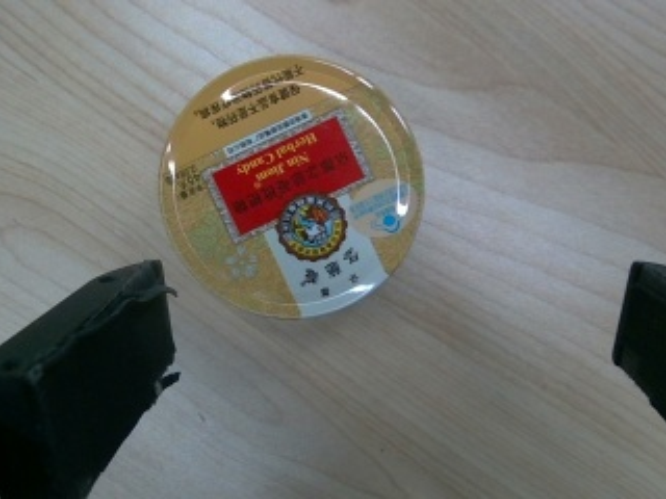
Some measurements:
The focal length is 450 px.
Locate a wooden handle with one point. This image doesn't seem to have a wooden handle in it.
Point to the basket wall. I don't see any basket wall in this image.
